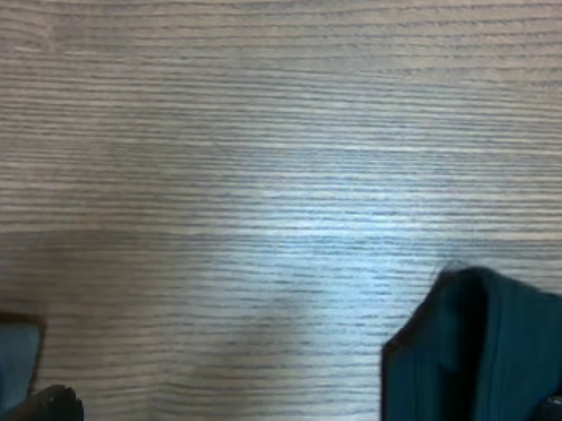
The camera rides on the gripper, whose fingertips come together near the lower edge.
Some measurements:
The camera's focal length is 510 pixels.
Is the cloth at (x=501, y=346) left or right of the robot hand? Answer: right
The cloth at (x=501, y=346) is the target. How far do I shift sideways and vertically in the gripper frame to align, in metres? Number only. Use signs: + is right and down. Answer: 0.082, 0.067
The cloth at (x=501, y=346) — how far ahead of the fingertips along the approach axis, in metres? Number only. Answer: 0.105
